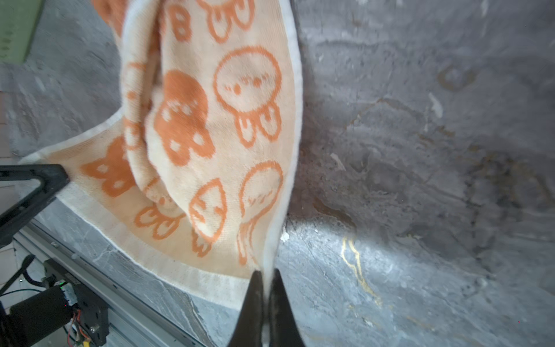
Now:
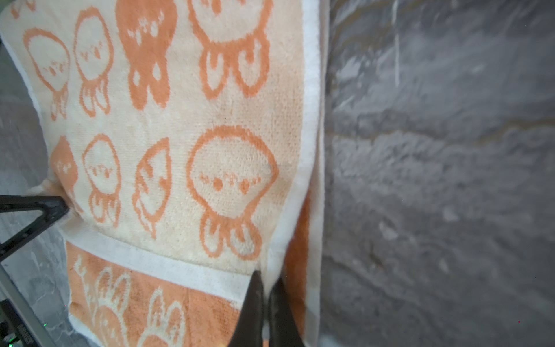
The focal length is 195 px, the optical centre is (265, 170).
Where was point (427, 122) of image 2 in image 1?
out of view
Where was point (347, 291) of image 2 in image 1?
[340, 60]
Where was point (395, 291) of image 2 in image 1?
[372, 39]
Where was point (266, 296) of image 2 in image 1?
on the gripper
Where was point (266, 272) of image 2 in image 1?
moved
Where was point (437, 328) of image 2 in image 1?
[402, 49]
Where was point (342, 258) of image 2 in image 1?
[334, 36]
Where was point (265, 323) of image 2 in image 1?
on the gripper
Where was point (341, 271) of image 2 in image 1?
[334, 47]
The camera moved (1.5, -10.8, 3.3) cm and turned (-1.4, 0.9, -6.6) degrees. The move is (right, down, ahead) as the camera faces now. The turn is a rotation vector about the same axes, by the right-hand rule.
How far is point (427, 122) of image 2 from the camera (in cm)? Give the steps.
In image 1: out of view, so can't triangulate
Estimated depth ~ 6.6 cm
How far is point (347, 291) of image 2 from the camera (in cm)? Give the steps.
In image 1: (340, 60)
Lens distortion: small, but non-square pixels can throw off triangulation
Estimated depth ~ 8.3 cm
